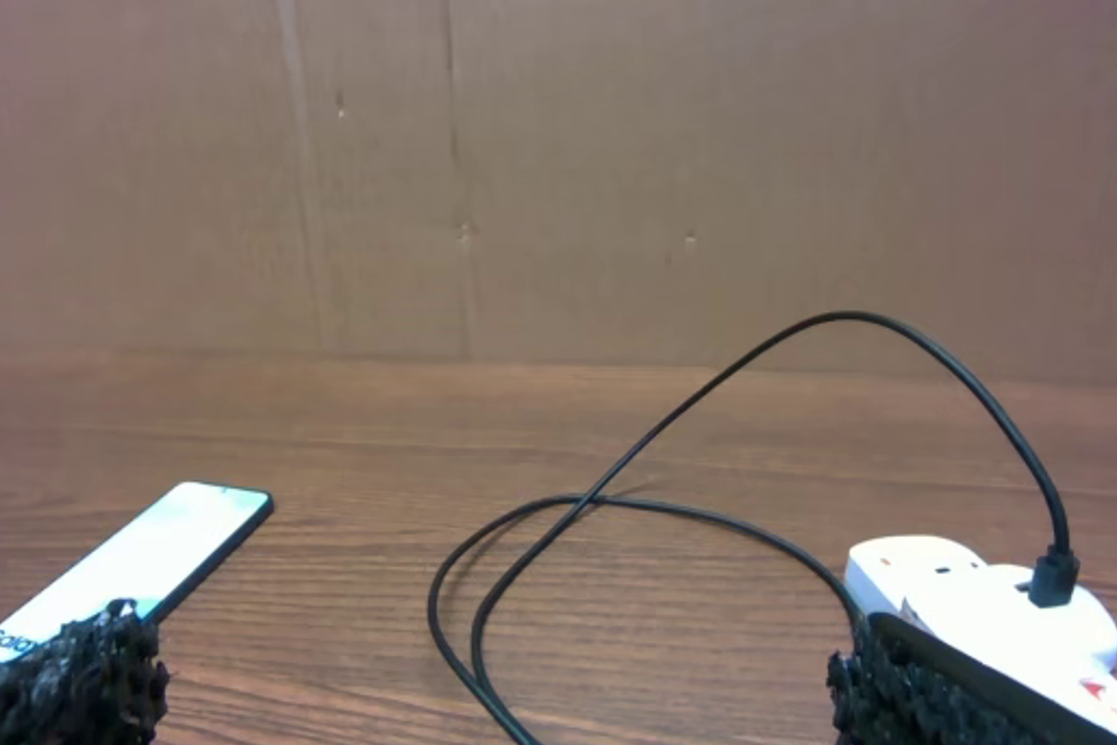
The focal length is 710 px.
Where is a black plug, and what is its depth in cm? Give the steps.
Position in the image: (1055, 567)
Edge pixels: (1045, 606), (1063, 553)
Apparent size = sqrt((1063 - 1045)^2 + (606 - 553)^2) = 56 px
Physical size ≈ 2.2 cm
Depth = focal length * physical size / apparent size = 710 * 2.2 / 56 = 27.9 cm
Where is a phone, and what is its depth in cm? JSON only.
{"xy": [148, 565], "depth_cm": 39.4}
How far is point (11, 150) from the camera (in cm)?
67.2
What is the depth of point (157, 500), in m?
0.45
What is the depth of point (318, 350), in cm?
69.4
